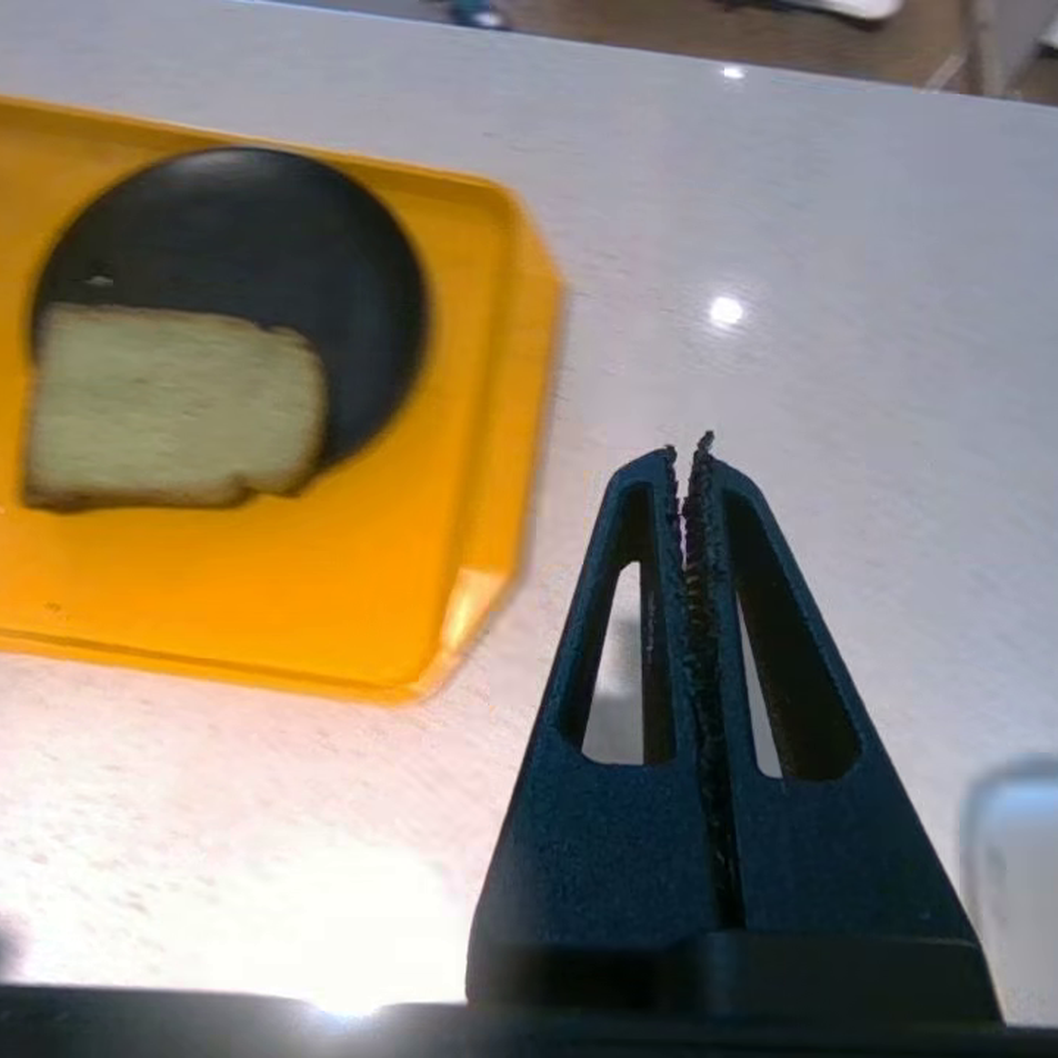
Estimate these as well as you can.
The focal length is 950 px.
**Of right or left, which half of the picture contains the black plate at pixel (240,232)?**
left

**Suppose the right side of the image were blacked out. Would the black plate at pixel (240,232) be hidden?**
no

